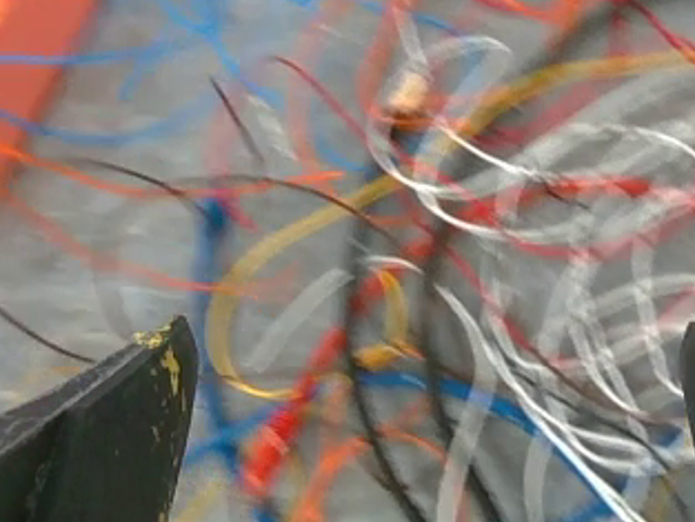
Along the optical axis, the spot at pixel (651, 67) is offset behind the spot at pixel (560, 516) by five centimetres.
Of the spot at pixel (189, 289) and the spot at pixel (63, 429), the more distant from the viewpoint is the spot at pixel (189, 289).
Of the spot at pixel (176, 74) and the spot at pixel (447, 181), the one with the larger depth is the spot at pixel (176, 74).
